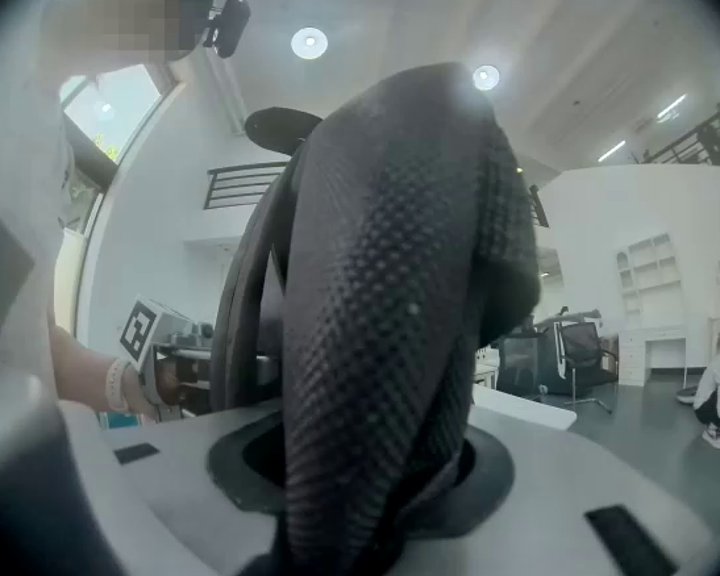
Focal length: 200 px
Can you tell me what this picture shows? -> A dark, textured object fills the middle of a wide-angle view of a bright, white-walled room, with a person's arm and a block bearing a black-and-white marker on the left and chairs and shelves in the background on the right.
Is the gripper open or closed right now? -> I can't tell for sure, because the dark textured shape in the middle hides much of the view and no clear gap between jaws is visible.
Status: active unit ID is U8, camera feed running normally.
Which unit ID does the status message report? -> The status message reports unit ID U8.
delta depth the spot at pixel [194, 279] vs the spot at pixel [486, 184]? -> The gap is 2.32 meters.
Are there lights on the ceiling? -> Yes, there are lights on the ceiling.
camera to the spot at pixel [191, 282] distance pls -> That's 2.33 meters.
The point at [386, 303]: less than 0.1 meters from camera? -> Yes
